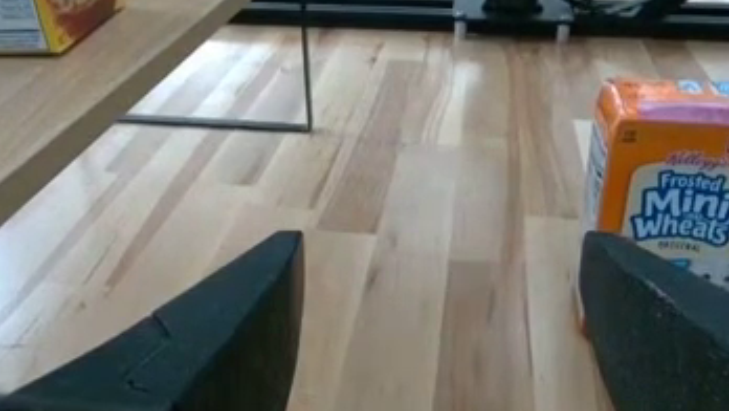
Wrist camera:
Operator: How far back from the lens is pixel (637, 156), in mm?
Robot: 278 millimeters
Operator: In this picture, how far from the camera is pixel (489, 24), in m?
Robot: 0.701 meters
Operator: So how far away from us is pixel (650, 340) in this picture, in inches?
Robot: 3.3 inches
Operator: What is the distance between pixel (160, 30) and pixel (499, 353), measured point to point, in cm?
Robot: 21.9 centimeters
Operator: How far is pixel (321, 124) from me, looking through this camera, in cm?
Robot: 54.7 centimeters
